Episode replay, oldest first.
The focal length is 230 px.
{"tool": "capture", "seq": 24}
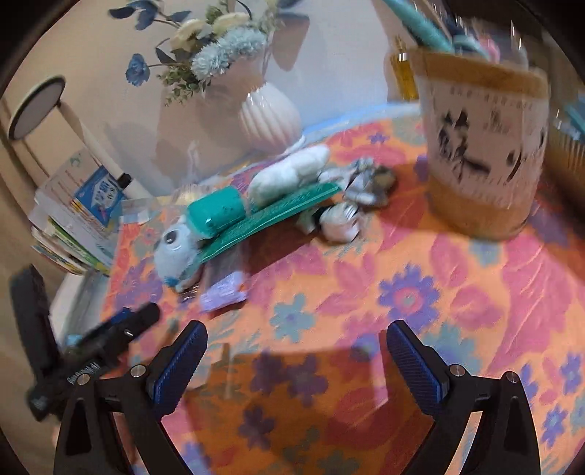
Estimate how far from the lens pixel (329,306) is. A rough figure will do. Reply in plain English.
The image puts pixel (329,306) at a depth of 145 mm.
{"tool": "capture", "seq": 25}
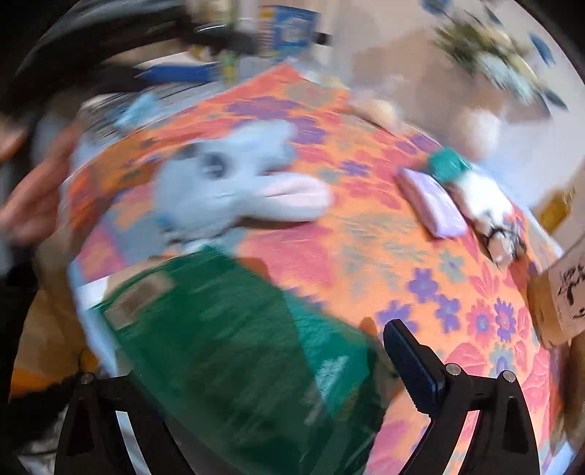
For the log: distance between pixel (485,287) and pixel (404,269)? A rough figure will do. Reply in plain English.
As the crow flies, pixel (485,287) to pixel (404,269) is 92 mm.
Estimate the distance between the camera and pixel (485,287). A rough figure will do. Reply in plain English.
By my estimate, pixel (485,287) is 145 mm from the camera.
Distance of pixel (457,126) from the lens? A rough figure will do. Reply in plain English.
Pixel (457,126) lies at roughly 251 mm from the camera.
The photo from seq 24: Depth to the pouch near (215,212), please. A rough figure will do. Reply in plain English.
The pouch near (215,212) has a depth from the camera of 182 mm.
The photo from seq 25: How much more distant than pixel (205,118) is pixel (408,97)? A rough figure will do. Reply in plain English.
Along the depth axis, pixel (408,97) lies beyond pixel (205,118) by 91 mm.
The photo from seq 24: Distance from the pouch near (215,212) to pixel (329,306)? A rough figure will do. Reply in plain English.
distance from pixel (329,306) to the pouch near (215,212) is roughly 121 mm
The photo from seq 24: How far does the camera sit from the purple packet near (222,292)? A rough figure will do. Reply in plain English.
The purple packet near (222,292) appears at a camera distance of 168 mm.
